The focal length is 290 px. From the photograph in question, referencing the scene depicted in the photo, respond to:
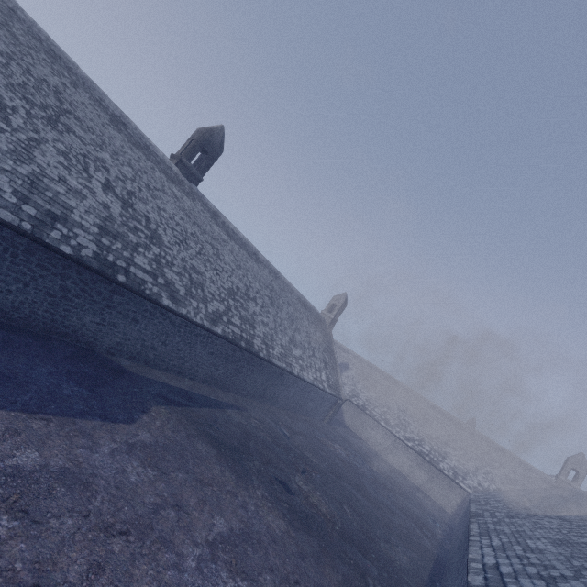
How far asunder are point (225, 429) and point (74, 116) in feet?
47.7

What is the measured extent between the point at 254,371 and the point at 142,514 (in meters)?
12.8

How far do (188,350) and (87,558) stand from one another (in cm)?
1026

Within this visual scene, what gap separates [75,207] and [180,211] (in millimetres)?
6269

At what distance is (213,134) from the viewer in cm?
1802

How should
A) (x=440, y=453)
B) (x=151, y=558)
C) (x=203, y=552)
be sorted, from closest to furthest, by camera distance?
(x=151, y=558)
(x=203, y=552)
(x=440, y=453)

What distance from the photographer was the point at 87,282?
34.9 ft

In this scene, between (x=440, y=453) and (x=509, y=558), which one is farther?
(x=440, y=453)

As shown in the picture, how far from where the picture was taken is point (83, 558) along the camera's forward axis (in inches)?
192

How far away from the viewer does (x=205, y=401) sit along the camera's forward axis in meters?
14.5

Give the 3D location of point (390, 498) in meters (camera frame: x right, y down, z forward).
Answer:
(6.70, 14.19, 20.31)

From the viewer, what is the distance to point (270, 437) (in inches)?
618

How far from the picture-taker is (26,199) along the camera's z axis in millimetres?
9141

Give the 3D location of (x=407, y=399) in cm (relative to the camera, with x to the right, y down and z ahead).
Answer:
(1576, 1462, 4050)

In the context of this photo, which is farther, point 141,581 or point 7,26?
point 7,26

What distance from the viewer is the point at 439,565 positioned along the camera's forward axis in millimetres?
15047

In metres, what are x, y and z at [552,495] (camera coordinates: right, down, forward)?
(21.09, 16.46, 23.89)

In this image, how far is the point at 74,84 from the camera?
41.3 ft

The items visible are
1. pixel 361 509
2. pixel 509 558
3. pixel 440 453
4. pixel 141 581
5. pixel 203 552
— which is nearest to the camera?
pixel 141 581

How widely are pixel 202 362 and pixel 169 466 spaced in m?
7.70

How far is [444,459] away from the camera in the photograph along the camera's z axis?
32406 mm

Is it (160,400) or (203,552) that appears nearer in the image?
(203,552)

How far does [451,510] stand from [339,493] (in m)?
23.1
